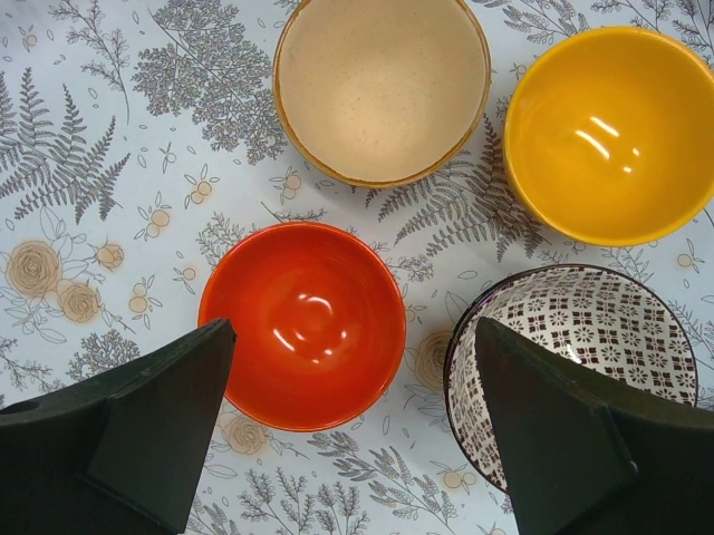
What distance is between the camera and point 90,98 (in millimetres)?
298

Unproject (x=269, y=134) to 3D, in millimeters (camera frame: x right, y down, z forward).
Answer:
(-58, -92, 290)

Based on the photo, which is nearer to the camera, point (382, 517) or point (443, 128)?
point (443, 128)

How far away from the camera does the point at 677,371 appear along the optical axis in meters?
0.20

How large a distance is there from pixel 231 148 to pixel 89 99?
107 mm

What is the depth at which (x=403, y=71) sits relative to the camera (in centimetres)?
27.0

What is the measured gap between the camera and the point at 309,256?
0.850ft

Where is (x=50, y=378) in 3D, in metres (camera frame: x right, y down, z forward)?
(-0.213, 0.074, 0.301)

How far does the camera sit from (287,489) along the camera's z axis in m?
0.29

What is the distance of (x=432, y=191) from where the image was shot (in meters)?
0.28

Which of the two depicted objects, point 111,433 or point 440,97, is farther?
point 440,97

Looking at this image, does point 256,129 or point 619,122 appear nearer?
point 619,122

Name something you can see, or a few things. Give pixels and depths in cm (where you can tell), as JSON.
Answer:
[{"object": "patterned bowl", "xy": [580, 357]}, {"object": "yellow-orange bowl", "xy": [608, 134], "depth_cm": 25.0}, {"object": "red-orange bowl", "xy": [302, 323], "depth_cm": 27.0}, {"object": "beige bowl", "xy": [379, 84], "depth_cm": 27.4}]

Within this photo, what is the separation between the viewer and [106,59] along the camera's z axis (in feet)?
0.98

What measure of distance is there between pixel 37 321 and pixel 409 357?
0.26m

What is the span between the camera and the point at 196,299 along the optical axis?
29.4 cm

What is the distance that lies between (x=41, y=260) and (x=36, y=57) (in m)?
0.14

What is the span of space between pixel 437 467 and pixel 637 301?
6.25 inches
